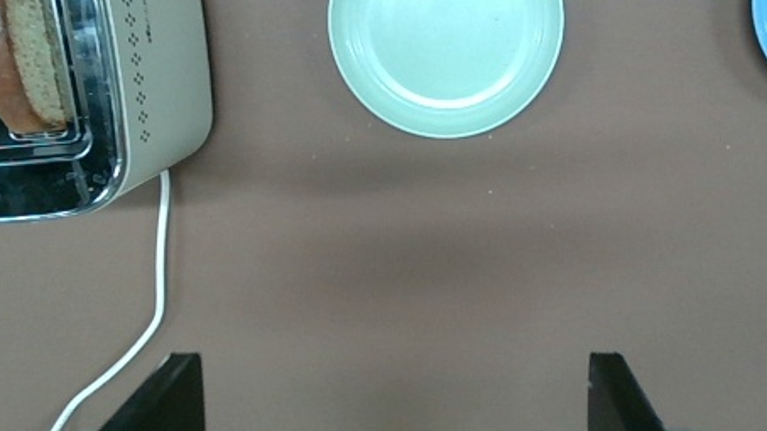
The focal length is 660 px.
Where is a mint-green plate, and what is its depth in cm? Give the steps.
Pixel: (446, 17)
Endpoints: (328, 19), (563, 19)
Span in pixels = 563 − 328 = 235 px
Real span ≈ 20.0 cm
Distance = focal length × real span ÷ span in pixels = 660 × 20.0 ÷ 235 = 56.2 cm
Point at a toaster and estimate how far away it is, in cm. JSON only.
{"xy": [59, 16], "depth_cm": 40.0}
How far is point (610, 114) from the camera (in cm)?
59.1
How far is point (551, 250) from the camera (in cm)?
61.5
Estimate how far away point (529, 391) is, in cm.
64.2
